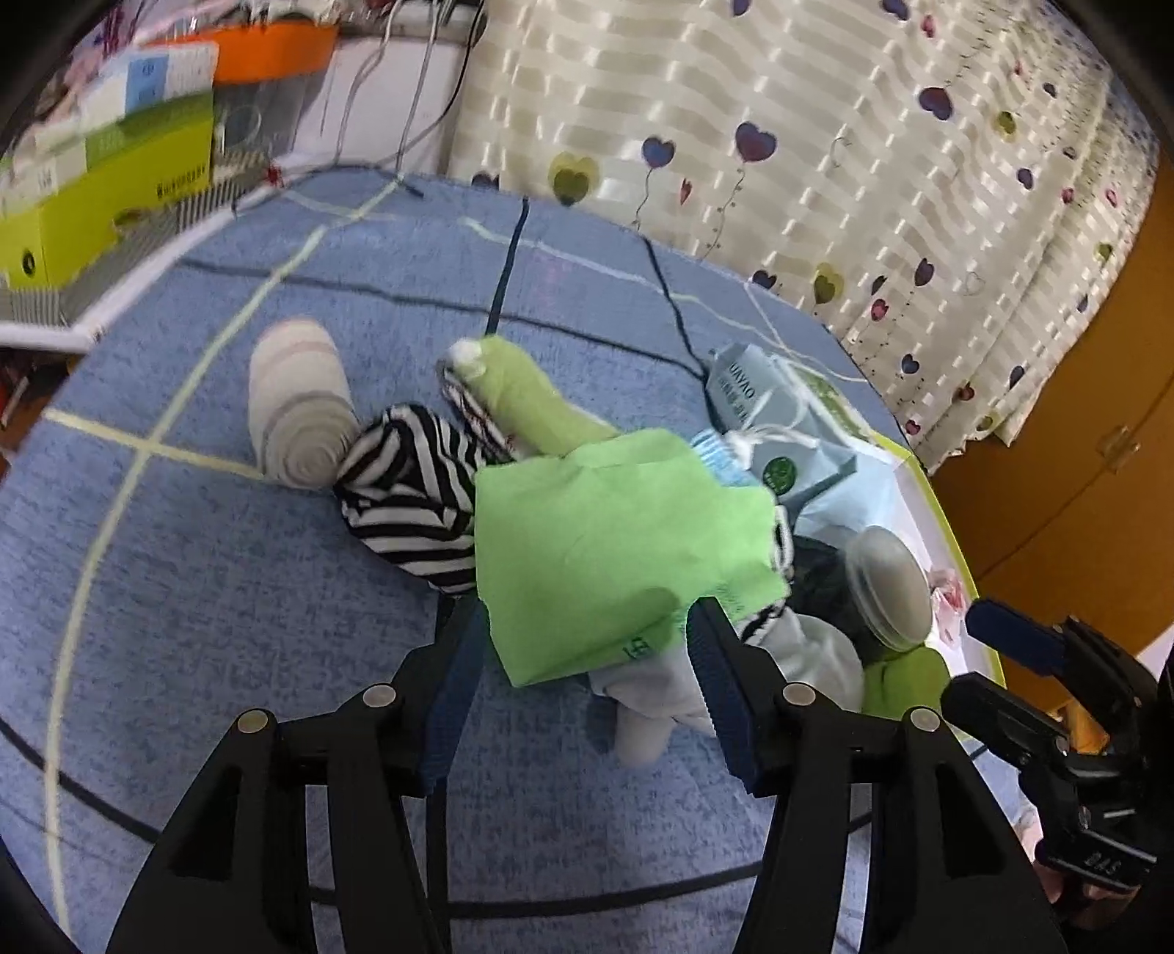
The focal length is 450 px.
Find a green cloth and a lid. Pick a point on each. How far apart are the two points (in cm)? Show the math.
Green cloth: pixel (601, 544), depth ≈ 14.4 cm
Lid: pixel (886, 581), depth ≈ 18.4 cm
Offset across the image ≈ 14.7 cm
Depth offset = 18.4 - 14.4 = 4.0 cm
Total distance = √(offset across the image² + depth offset²) = √(14.7² + 4.0²) = 15.2 cm
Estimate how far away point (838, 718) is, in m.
0.065
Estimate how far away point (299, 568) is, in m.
0.145
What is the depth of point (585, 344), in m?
0.299
